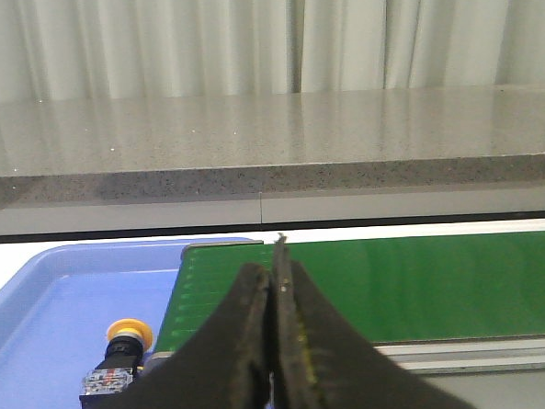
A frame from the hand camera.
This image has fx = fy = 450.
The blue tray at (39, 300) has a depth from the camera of 18.9 in.
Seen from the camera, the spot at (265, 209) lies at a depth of 24.3 in.
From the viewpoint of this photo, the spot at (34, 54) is 44.1 in away.
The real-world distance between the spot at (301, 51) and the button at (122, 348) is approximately 38.3 in.
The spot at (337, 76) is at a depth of 47.2 in.
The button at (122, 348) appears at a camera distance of 14.4 in.
